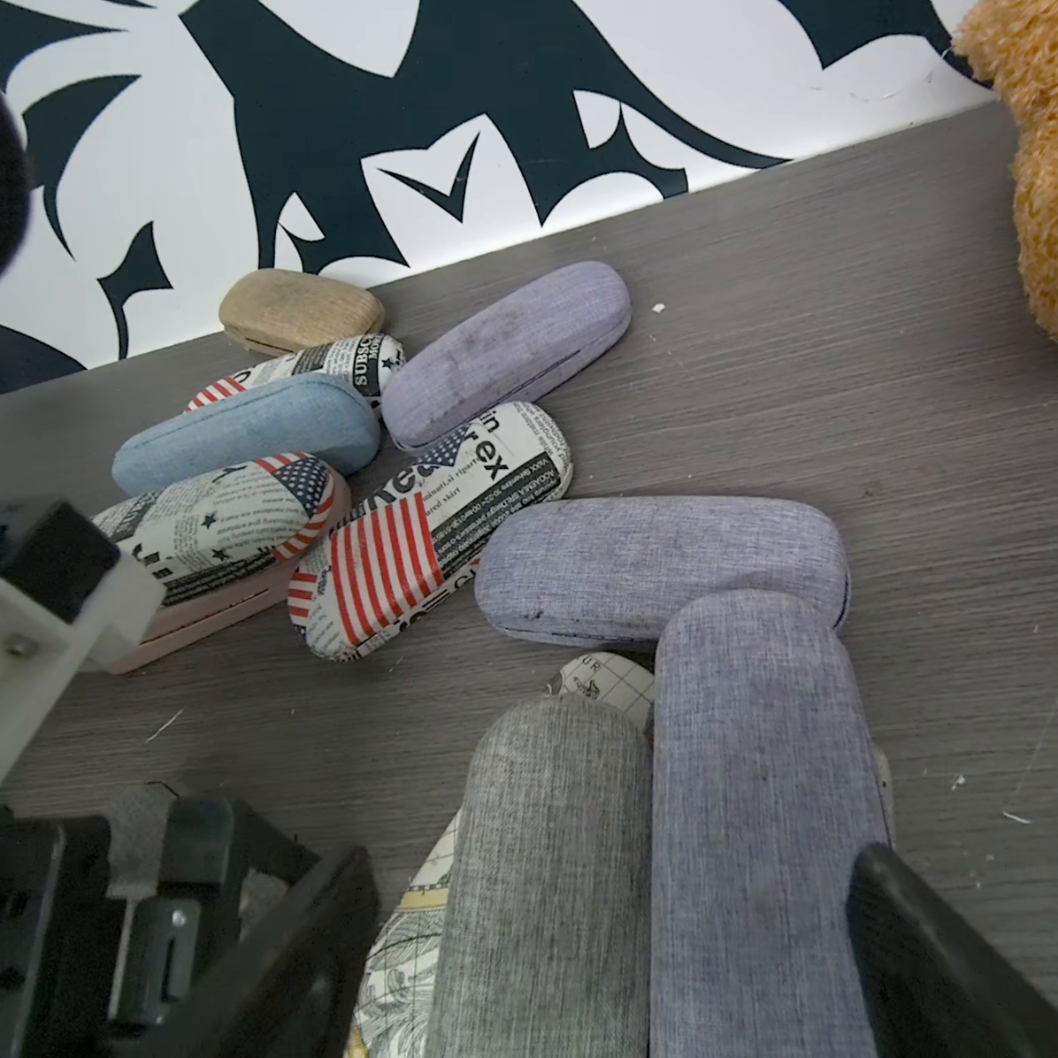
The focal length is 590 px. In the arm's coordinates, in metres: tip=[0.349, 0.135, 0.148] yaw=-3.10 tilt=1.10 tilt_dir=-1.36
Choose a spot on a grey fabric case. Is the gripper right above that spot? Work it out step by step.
Grey fabric case: pixel (594, 569)
Where the gripper would land: (707, 908)
Error right in the image ≈ -0.042 m
Error up in the image ≈ 0.114 m
Image right, in the arm's axes = (cos(yaw), sin(yaw)) = (cos(-3.10), sin(-3.10)) = (-0.999, -0.042)
Image up, in the arm's axes = (-sin(yaw), cos(yaw)) = (0.042, -0.999)
Move = error right · image right + error up · image up = -0.042 · (-0.999, -0.042) + 0.114 · (0.042, -0.999) = (0.047, -0.112) m
Target = tip + move = (0.349, 0.135) + (0.047, -0.112) = (0.396, 0.023) m
Length of the move = √(0.047² + (-0.112)²) = 0.121 m
Lined up (within 0.02 m)? 0.121 ≥ 0.02, so no
